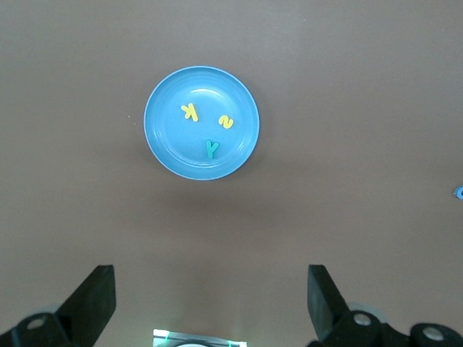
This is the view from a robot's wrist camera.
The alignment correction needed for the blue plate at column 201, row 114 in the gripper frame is 46 millimeters left and 85 millimeters up.
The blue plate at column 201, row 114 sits 434 millimeters from the gripper's fingertips.
